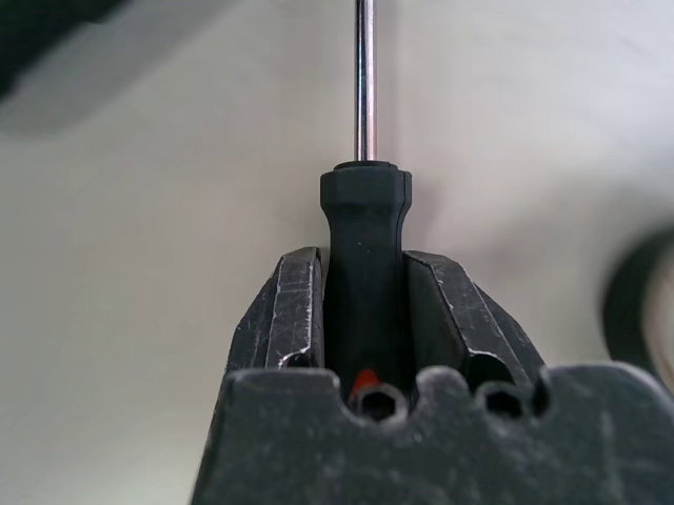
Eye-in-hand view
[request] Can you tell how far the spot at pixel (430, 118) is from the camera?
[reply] Roughly 0.103 metres.
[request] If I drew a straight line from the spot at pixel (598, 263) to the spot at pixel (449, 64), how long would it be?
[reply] Roughly 0.061 metres.
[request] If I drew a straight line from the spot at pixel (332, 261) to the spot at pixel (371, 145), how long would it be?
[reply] Roughly 0.028 metres.
